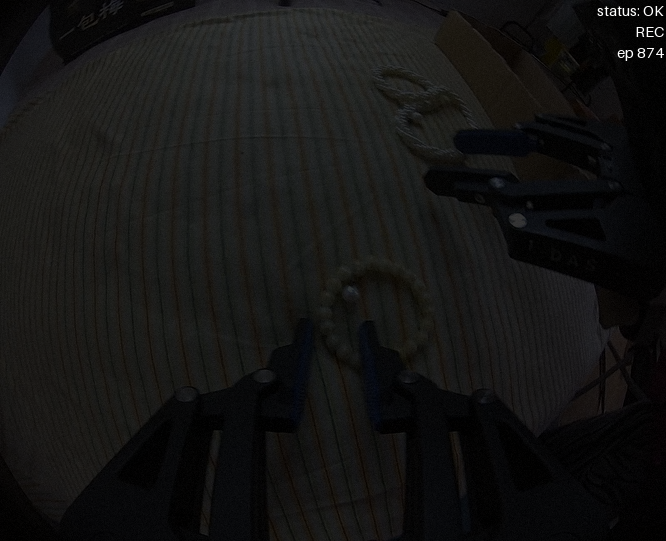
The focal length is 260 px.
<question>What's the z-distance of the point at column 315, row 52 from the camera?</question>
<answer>16.7 centimetres</answer>
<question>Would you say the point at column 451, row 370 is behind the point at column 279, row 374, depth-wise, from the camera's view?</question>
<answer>Yes</answer>
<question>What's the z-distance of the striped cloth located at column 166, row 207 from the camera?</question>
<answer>11.3 centimetres</answer>
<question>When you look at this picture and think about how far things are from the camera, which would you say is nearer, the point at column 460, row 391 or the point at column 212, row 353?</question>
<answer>The point at column 212, row 353</answer>
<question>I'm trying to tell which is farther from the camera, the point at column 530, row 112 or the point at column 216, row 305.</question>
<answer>The point at column 530, row 112</answer>
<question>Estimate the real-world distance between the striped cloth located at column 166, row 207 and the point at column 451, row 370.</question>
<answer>18.1 centimetres</answer>
